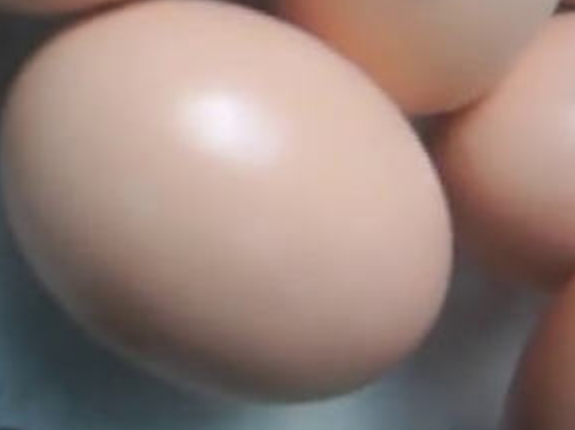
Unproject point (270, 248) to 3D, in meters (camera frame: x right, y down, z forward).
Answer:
(-0.002, 0.003, 0.100)

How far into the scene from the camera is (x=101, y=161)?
94mm

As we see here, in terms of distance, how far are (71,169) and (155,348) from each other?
0.070 feet

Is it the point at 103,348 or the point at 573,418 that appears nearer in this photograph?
the point at 573,418

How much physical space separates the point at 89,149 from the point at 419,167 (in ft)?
0.120

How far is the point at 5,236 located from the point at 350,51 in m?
0.052

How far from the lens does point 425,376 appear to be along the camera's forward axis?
0.580 feet

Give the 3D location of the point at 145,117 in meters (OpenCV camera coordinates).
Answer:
(-0.014, -0.010, 0.097)

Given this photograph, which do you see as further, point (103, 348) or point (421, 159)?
point (103, 348)

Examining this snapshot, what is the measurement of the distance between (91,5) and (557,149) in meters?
0.062

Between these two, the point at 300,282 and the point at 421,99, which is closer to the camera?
the point at 300,282

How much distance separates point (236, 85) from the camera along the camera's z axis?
0.099 metres

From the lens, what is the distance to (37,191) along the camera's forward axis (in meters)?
0.094

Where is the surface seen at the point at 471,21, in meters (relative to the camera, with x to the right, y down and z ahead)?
(0.022, -0.023, 0.119)

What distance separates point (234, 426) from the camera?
155 millimetres

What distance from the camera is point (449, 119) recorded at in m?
0.135

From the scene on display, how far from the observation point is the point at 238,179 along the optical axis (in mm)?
98

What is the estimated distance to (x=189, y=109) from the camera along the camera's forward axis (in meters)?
0.098

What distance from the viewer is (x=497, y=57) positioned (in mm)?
123
